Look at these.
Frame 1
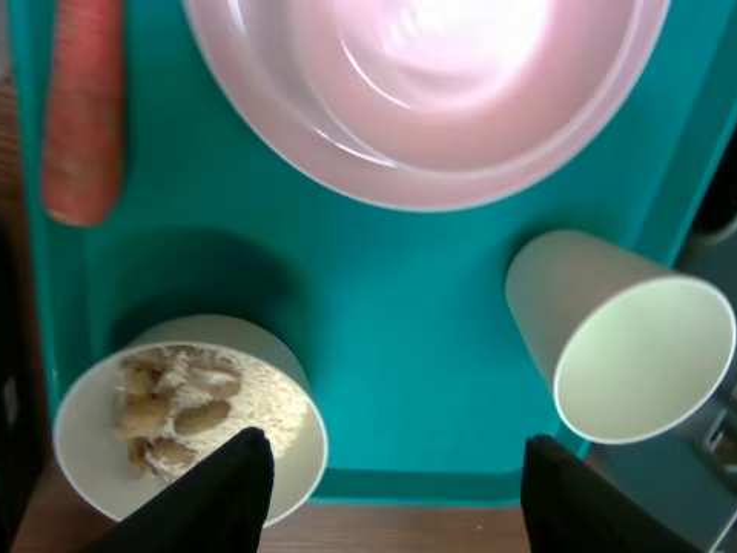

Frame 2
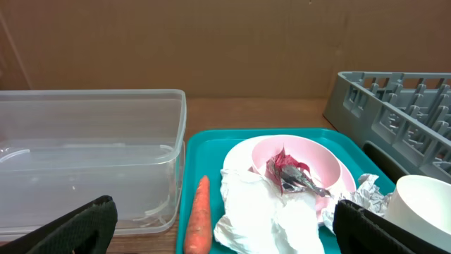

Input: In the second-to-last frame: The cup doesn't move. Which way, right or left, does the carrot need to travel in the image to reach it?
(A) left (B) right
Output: B
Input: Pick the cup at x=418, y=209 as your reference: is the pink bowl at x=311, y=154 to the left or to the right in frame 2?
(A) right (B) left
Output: B
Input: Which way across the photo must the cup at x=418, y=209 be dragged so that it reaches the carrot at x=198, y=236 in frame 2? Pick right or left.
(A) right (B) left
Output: B
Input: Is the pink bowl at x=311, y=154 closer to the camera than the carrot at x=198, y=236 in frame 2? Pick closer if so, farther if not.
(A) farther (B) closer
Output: A
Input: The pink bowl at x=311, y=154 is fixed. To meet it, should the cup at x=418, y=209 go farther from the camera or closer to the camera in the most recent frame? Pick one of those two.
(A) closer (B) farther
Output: B
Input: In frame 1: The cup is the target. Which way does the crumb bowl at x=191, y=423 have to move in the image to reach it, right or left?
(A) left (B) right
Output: B
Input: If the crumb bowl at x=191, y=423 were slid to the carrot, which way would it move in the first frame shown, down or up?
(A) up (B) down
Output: A
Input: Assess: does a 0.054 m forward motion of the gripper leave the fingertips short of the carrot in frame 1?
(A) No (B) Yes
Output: B
